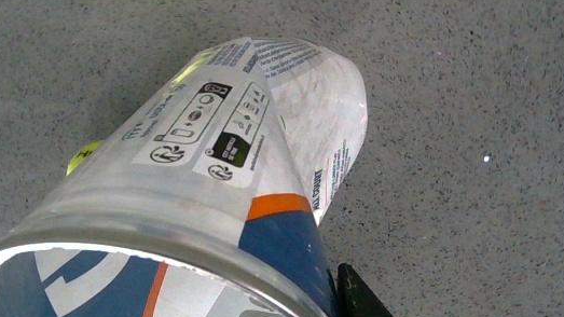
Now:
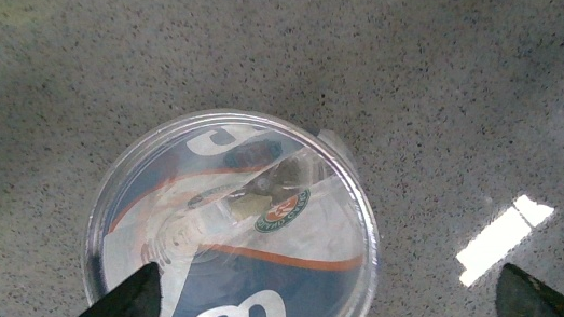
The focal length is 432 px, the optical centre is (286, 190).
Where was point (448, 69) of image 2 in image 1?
out of view
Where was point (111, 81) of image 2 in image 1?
[265, 38]
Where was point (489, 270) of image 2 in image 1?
out of view
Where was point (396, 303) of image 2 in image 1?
[548, 239]
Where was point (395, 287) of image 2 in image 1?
[547, 223]
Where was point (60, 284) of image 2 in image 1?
hidden
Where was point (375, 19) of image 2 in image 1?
out of view
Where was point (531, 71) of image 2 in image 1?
out of view
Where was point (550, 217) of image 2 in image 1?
out of view
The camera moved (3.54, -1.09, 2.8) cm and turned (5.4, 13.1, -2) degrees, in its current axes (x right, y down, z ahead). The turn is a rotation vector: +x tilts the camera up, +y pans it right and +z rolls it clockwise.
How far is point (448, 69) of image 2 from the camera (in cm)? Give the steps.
Same point in image 1: out of view, so can't triangulate
Depth: about 31.2 cm
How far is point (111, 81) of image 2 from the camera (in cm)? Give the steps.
Same point in image 1: (265, 38)
Lens distortion: small
Corrected for the turn = (265, 38) rotated by (-5.4, -13.1, 2) degrees = (170, 76)
Disparity in x = 170 - 111 = 59 px
Pixels from centre = 170 - 286 = -116 px
Depth = (focal length * move right - pixels from centre * move ahead) / disparity = (432 * 3.54 - (-116) * 2.8) / 59 = (1529.28 - (-324.8)) / 59 = 1854.08 / 59 = 31.4 cm
